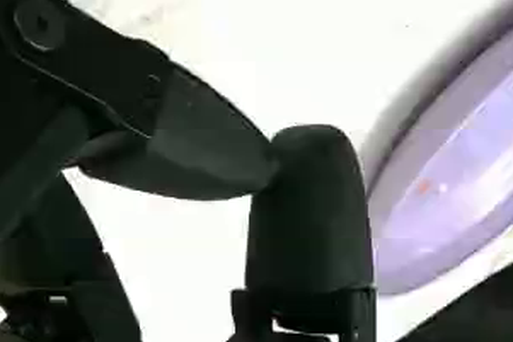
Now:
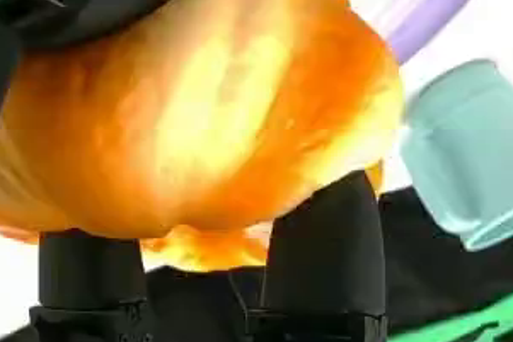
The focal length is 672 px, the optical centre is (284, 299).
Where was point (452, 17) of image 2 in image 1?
out of view
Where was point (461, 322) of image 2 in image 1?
out of view
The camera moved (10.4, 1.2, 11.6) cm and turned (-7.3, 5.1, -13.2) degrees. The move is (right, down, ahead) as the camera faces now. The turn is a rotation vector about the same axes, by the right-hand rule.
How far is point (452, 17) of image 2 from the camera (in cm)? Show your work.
Same point in image 1: out of view, so can't triangulate
Estimated depth ≈ 27.9 cm
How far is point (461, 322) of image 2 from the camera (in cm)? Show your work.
Same point in image 1: out of view, so can't triangulate
Estimated depth ≈ 91.9 cm
